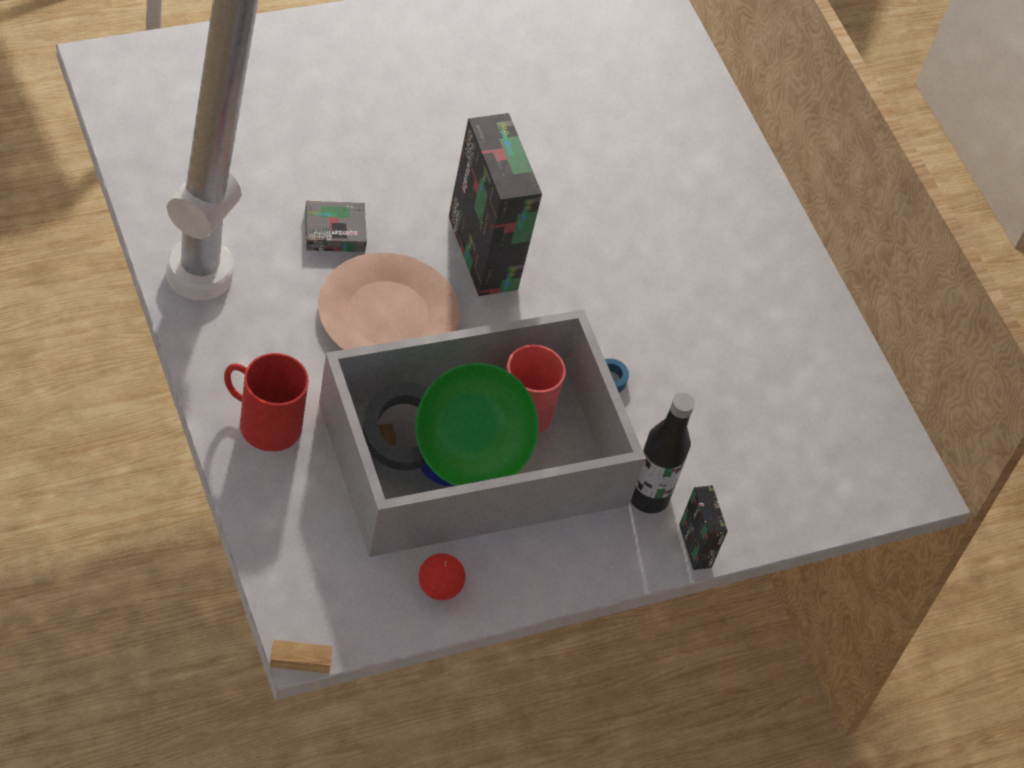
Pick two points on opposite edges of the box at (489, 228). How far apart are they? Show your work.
Actual span ≈ 26.3 cm
Opposite edges: (477, 293), (511, 121)
Span in pixels = √((511 − 477)² + (293 − 121)²) = 175 px
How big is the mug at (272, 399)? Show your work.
Actual span ≈ 13.1 cm
Opposite edges: (259, 357), (288, 446)
Span in pixels = √((288 − 259)² + (446 − 357)²) = 94 px
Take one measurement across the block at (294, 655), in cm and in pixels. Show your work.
Actual span ≈ 7.7 cm
Opposite edges: (271, 653), (330, 659)
Span in pixels = √((330 − 271)² + (659 − 653)²) = 59 px
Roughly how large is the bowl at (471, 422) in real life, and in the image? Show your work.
Actual span ≈ 16.8 cm
Opposite edges: (416, 433), (536, 410)
Span in pixels = √((536 − 416)² + (433 − 410)²) = 122 px
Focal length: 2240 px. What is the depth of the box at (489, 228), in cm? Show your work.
Distance = focal length × actual span / span in pixels = 2240 × 26.3 / 175 = 336.6 cm
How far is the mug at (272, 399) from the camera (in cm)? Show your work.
Distance = focal length × actual span / span in pixels = 2240 × 13.1 / 94 = 312.2 cm
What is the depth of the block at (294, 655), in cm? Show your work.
Distance = focal length × actual span / span in pixels = 2240 × 7.7 / 59 = 292.3 cm
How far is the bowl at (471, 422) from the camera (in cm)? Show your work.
Distance = focal length × actual span / span in pixels = 2240 × 16.8 / 122 = 308.5 cm
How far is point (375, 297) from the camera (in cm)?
327.8
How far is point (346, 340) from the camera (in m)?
3.213
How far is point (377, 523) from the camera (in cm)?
295.6
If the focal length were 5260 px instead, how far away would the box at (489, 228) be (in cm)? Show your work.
Distance = focal length × actual span / span in pixels = 5260 × 26.3 / 175 = 790.5 cm
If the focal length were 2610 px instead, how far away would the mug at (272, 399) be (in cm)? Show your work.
Distance = focal length × actual span / span in pixels = 2610 × 13.1 / 94 = 363.7 cm
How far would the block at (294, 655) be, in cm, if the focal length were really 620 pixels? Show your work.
Distance = focal length × actual span / span in pixels = 620 × 7.7 / 59 = 80.9 cm
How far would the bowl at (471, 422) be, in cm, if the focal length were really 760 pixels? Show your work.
Distance = focal length × actual span / span in pixels = 760 × 16.8 / 122 = 104.7 cm
